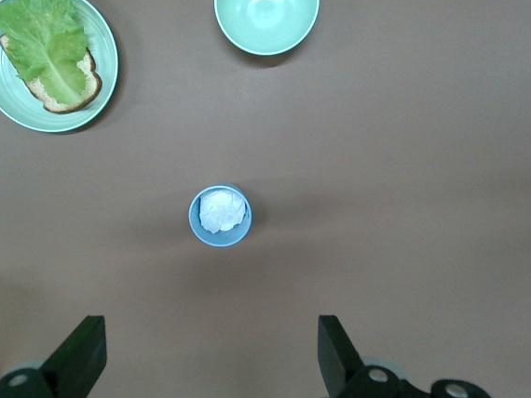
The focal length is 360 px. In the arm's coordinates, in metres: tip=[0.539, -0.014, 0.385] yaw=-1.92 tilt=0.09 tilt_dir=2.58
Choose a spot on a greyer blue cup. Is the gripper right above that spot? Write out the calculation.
Greyer blue cup: pixel (229, 238)
Spot straight below the gripper: (233, 182)
Gap right in the image ≈ -0.006 m
Gap up in the image ≈ -0.066 m
Image right, in the arm's axes = (cos(yaw), sin(yaw)) = (cos(-1.92), sin(-1.92)) = (-0.342, -0.940)
Image up, in the arm's axes = (-sin(yaw), cos(yaw)) = (0.940, -0.342)
Move = gap right × image right + gap up × image up = -0.006 × (-0.342, -0.940) + (-0.066) × (0.940, -0.342) = (-0.060, 0.028) m
New position = tip + move = (0.539, -0.014) + (-0.060, 0.028) = (0.479, 0.014) m
Length of the move = √((-0.060)² + 0.028²) = 0.066 m
Lined up (within 0.02 m)? 0.066 ≥ 0.02, so no
